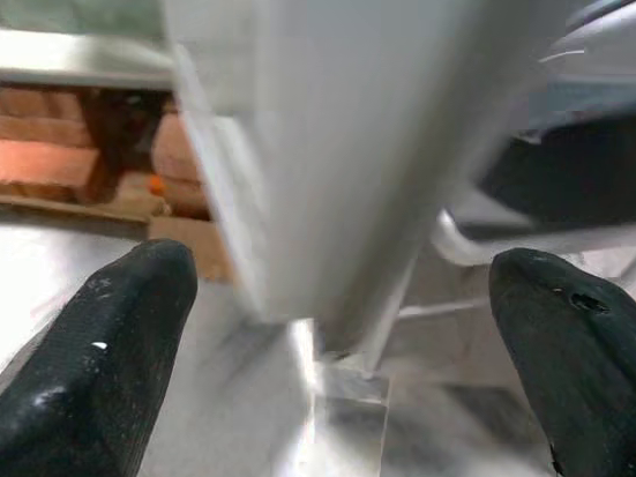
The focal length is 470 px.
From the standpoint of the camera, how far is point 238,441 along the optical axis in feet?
2.331

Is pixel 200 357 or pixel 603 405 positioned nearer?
pixel 603 405

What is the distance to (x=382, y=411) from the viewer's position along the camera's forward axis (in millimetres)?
766

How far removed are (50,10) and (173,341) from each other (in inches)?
33.84

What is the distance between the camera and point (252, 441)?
71.3 centimetres

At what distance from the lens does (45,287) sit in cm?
79.5

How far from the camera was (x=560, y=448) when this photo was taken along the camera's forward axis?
0.075 meters

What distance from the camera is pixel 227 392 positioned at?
29.43 inches

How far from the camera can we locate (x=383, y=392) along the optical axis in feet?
2.571

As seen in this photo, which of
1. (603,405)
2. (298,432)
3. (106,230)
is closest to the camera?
(603,405)

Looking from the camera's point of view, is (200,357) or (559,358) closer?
(559,358)

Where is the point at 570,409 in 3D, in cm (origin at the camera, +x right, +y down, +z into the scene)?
(3.9, 2.7, 7.2)

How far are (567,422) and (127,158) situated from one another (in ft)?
3.208

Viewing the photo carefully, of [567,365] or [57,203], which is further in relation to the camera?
[57,203]

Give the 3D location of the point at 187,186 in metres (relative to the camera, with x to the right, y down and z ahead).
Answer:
(-0.224, -0.088, 0.794)

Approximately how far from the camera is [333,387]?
2.544 ft

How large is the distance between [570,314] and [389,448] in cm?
74.2

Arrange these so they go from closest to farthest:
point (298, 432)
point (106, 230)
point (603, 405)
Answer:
point (603, 405) → point (298, 432) → point (106, 230)

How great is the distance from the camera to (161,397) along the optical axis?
8.3 cm

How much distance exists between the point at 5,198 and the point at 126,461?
0.914 meters

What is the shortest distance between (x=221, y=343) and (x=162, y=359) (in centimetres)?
73.7

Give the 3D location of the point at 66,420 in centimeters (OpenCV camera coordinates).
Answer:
(-3.0, 2.2, 5.4)
